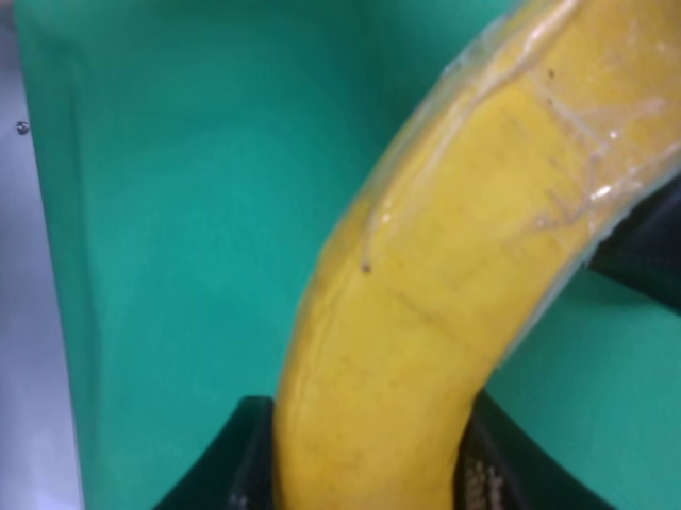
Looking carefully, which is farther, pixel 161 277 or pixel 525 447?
pixel 161 277

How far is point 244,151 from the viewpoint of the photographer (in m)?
0.26

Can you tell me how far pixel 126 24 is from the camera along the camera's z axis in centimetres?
26.2

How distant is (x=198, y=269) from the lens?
0.870 ft

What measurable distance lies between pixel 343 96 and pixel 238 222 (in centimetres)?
6.7

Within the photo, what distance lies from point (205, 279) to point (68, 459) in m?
0.09

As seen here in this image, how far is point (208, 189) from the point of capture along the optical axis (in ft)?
0.87

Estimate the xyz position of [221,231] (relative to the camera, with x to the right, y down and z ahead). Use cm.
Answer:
(-4.8, -1.2, 26.5)

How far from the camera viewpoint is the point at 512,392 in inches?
10.32

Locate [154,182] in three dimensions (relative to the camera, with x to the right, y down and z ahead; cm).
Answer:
(-7.5, -3.2, 26.4)

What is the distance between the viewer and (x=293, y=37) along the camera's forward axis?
26.2cm

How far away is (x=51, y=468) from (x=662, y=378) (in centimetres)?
25.2

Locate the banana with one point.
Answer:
[447,287]

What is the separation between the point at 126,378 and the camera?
266 mm

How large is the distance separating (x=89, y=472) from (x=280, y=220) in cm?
13.1

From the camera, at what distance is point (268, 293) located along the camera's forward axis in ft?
0.87

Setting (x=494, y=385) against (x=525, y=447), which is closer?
(x=525, y=447)
